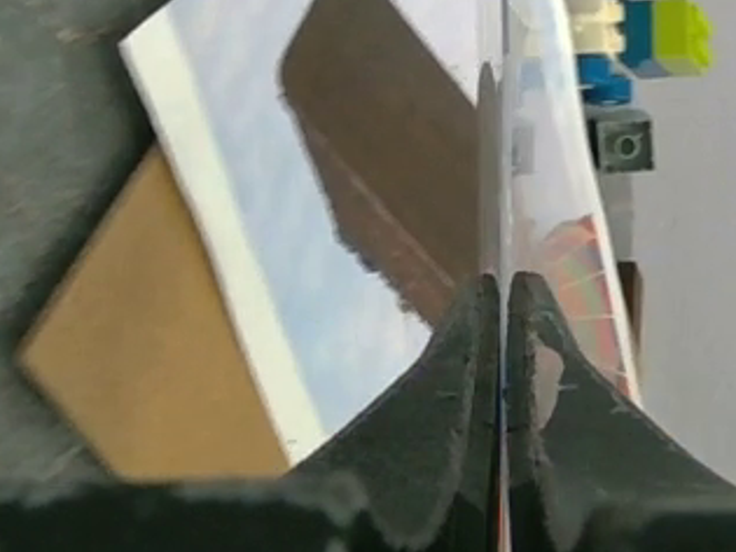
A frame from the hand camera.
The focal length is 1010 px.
[INFO] true distance the spot at pixel <358, 122> to the spot at pixel <622, 69> (mm): 295
[INFO] distance to the spot at pixel <150, 185> minus distance to the spot at pixel <503, 389> (mm): 100
[INFO] farther from lens, the spot at pixel <358, 122> or the spot at pixel <660, 267>: spot at pixel <660, 267>
[INFO] the spot at pixel <573, 256> depth from viewpoint (mm): 490
[INFO] greater camera distance (the spot at pixel <622, 69>, the spot at pixel <19, 125>): spot at pixel <622, 69>
